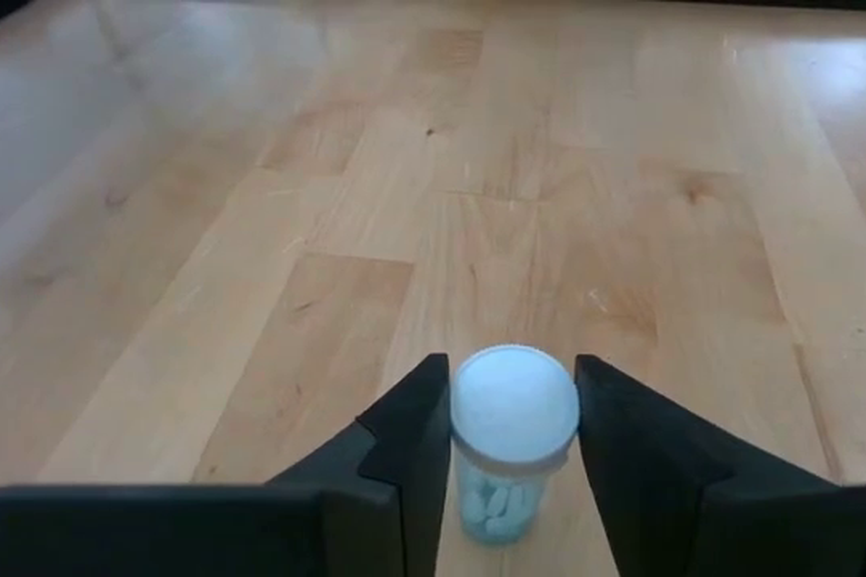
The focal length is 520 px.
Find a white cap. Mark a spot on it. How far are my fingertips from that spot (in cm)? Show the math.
Where the fingertips would meet: pixel (509, 384), depth: about 11.0 cm
White cap: pixel (515, 395), depth: about 9.7 cm
Ahead = object depth - fingertip depth = 9.7 - 11.0 = -1.3 cm
Right of the fingertips: about 0.0 cm
Down from the fingertips: about 0.0 cm
Distance = sqrt(ahead^2 + right^2 + down^2) = sqrt((-1.3)^2 + 0.0^2 + 0.0^2) = 1.3 cm
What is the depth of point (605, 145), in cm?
26.0
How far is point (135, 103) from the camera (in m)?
0.293
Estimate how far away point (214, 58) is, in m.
0.327
